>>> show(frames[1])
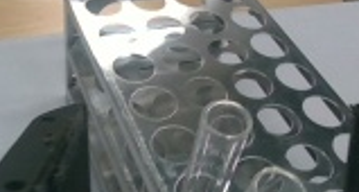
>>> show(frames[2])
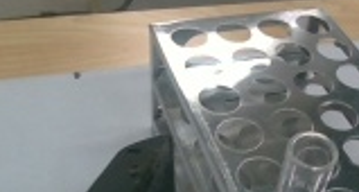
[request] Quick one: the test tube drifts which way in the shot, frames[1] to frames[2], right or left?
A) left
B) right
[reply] B
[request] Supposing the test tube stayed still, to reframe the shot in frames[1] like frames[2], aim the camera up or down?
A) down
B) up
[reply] B
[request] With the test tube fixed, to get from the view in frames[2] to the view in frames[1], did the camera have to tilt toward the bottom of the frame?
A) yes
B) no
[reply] A
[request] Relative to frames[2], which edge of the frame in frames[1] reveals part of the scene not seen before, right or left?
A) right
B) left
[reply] A
